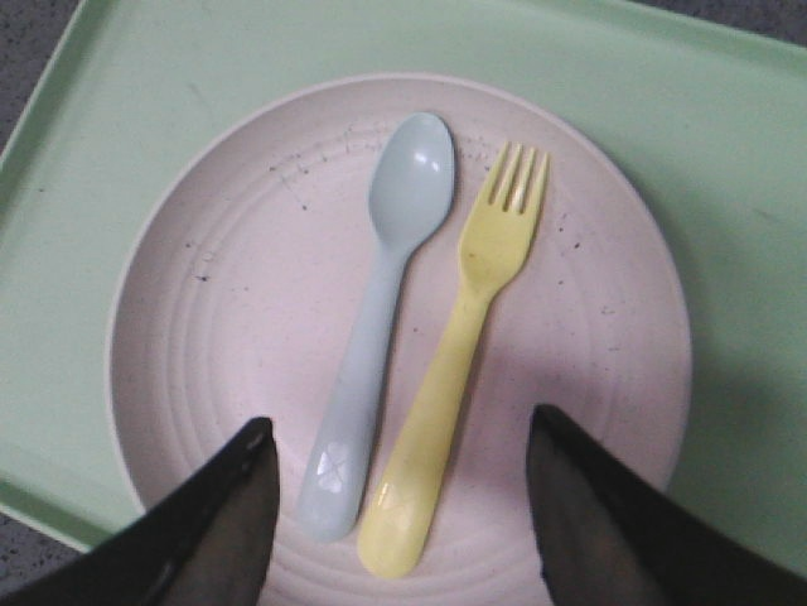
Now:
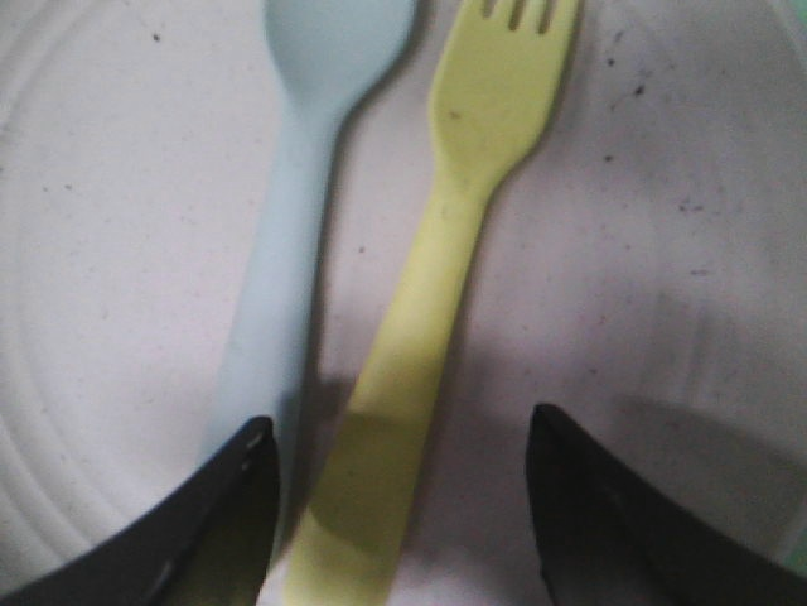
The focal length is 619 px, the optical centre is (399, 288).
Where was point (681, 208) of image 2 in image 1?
[602, 312]
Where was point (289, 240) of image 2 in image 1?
[374, 321]
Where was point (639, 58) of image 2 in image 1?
[577, 228]
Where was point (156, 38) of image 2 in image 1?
[305, 208]
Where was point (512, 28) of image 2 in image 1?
[504, 210]
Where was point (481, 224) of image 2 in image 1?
[486, 316]
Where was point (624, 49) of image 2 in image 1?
[568, 223]
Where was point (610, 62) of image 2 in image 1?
[560, 229]
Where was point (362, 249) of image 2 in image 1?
[415, 329]
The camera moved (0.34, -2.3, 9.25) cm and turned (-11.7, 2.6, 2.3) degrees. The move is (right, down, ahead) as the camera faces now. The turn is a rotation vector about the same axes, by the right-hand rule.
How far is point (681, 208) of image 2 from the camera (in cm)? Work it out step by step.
Match in image 1: (602, 312)
Lens distortion: small
Without the rotation = (602, 312) rotated by (11.7, -2.6, -2.3) degrees = (572, 178)
Parallax in x = 572 − 681 = -109 px
Pixels from centre = 572 − 399 = 173 px
Depth = (focal length × move right − pixels from centre × move ahead) / parallax = (619 × 0.34 − 173 × 9.25) / (-109) = (210.46 − 1600.25) / (-109) = -1389.79 / (-109) = 12.8 cm
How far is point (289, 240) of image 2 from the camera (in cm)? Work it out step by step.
Match in image 1: (374, 321)
Lens distortion: small
Without the rotation = (374, 321) rotated by (11.7, -2.6, -2.3) degrees = (344, 195)
Parallax in x = 344 − 289 = 55 px
Pixels from centre = 344 − 399 = -55 px
Depth = (focal length × move right − pixels from centre × move ahead) / parallax = (619 × 0.34 − (-55) × 9.25) / 55 = (210.46 − (-508.75)) / 55 = 719.21 / 55 = 13.1 cm
